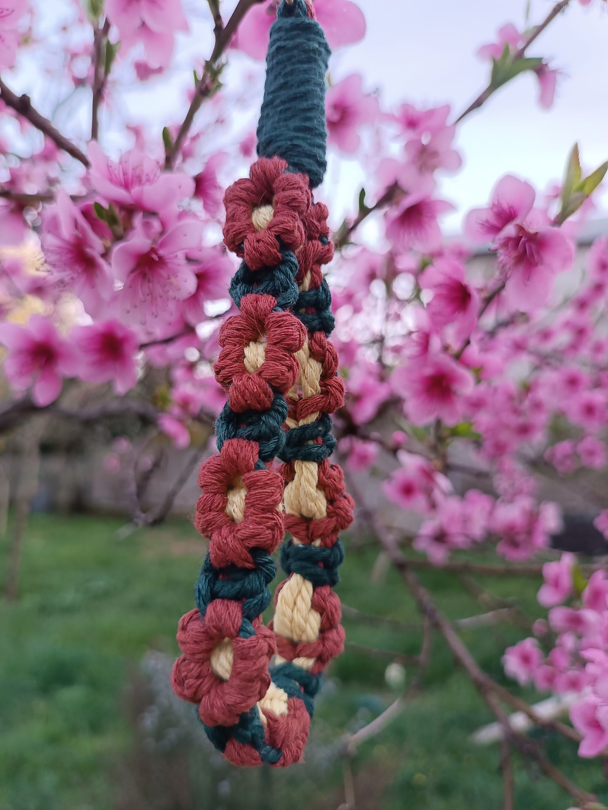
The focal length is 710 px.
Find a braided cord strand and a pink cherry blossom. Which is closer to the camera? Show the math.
Braided cord strand: pixel (311, 483), depth ≈ 17.0 cm
Pink cherry blossom: pixel (76, 254), depth ≈ 22.9 cm
Comparison: 17.0 < 22.9
Closer: braided cord strand
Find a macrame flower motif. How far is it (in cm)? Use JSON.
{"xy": [221, 663], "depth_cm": 14.4}
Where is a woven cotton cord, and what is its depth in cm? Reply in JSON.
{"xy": [245, 474], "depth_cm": 14.7}
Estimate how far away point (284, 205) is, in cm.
16.3
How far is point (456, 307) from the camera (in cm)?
28.7
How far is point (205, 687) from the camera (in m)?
0.143
